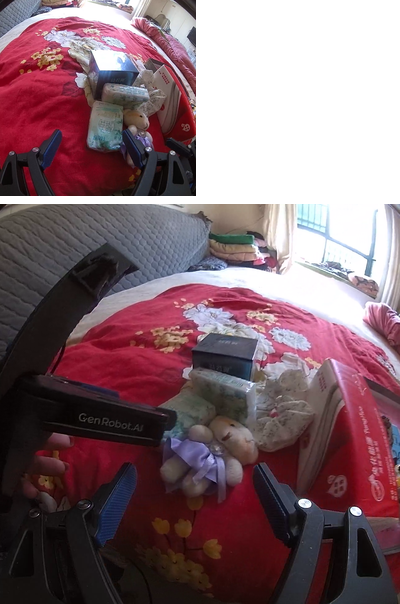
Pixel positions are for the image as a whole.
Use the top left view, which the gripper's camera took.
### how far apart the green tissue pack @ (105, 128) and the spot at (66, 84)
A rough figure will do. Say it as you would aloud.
Eleven centimetres.

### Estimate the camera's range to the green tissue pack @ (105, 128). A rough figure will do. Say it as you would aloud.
Thirteen centimetres.

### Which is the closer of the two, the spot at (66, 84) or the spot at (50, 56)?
The spot at (66, 84).

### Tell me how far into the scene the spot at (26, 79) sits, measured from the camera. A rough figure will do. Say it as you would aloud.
Fifteen centimetres.

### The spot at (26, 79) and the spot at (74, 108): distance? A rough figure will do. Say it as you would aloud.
Twelve centimetres.

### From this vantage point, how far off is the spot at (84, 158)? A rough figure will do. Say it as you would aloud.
Twelve centimetres.

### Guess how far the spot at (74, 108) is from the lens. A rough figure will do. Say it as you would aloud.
Fifteen centimetres.

